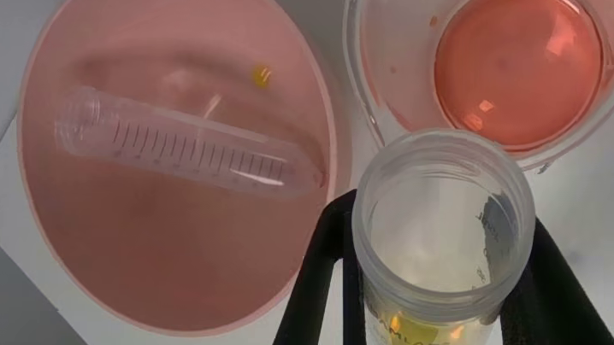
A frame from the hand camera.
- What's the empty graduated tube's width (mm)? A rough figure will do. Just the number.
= 29
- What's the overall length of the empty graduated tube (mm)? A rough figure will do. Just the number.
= 116
